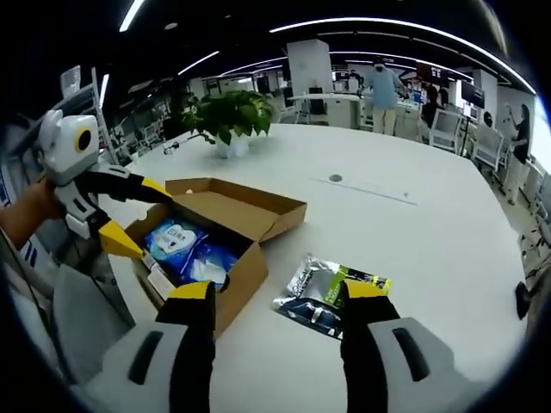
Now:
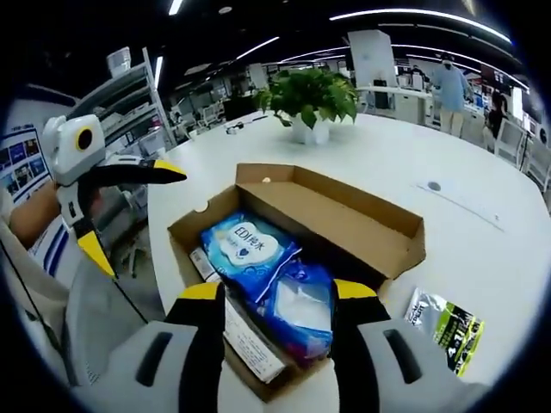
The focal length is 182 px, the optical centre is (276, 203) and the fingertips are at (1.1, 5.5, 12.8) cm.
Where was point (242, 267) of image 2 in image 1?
[172, 254]
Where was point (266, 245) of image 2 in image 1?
[187, 237]
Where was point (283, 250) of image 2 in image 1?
[196, 238]
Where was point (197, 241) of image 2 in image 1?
[142, 243]
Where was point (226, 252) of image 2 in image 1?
[162, 246]
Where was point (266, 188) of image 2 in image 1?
[187, 197]
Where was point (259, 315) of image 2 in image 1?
[182, 280]
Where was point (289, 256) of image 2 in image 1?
[199, 240]
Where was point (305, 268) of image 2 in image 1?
[211, 247]
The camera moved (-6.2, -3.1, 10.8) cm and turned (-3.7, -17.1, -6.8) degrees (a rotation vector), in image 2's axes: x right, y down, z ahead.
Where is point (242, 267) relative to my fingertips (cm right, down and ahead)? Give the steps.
In image 1: (172, 254)
Lens distortion: too large to triangulate
Estimated depth ≈ 23.4 cm
Right of the camera ≈ -4.6 cm
Down from the camera ≈ 8.7 cm
Offset = (right, down, depth) - fingertips = (-4.6, 8.7, 23.4) - (1.1, 5.5, 12.8) = (-5.7, 3.2, 10.6) cm
Between the fingers? no
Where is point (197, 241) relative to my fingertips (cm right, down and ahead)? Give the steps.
In image 1: (142, 243)
Lens distortion: too large to triangulate
Estimated depth ≈ 31.2 cm
Right of the camera ≈ -14.7 cm
Down from the camera ≈ 7.1 cm
Offset = (right, down, depth) - fingertips = (-14.7, 7.1, 31.2) - (1.1, 5.5, 12.8) = (-15.8, 1.6, 18.4) cm
Between the fingers? no
